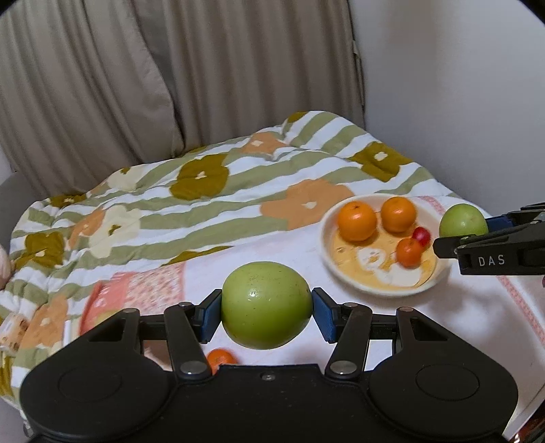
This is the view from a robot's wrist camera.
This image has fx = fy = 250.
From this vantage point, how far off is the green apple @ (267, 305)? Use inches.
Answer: 4.7 in.
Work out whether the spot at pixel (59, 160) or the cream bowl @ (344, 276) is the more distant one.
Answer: The spot at pixel (59, 160).
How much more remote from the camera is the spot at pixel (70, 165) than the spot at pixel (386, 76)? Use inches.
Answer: 5.9 in.
